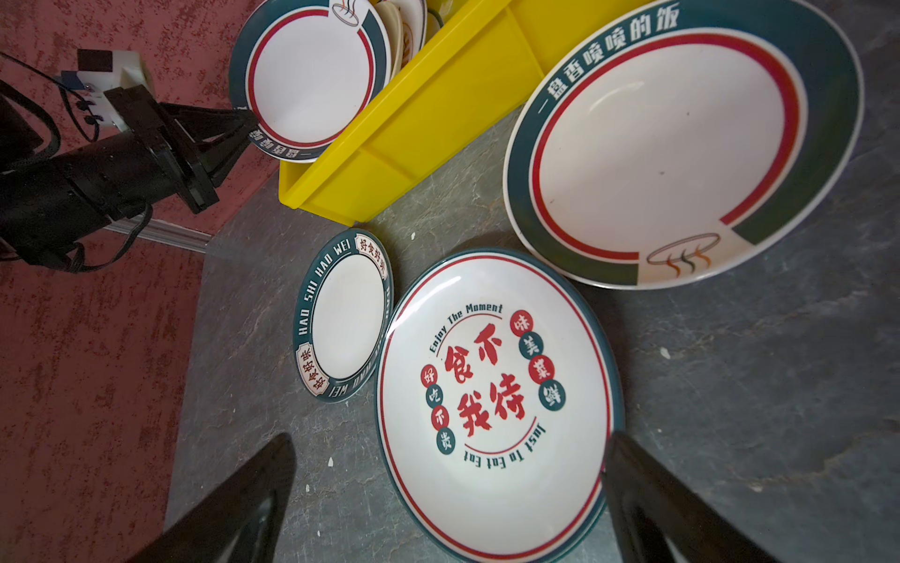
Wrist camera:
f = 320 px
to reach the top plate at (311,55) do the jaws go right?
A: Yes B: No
B
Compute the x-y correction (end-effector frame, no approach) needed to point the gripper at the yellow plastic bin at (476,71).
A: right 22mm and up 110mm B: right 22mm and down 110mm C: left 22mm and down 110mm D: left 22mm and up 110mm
A
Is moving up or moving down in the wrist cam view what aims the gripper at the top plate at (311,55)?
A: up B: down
A
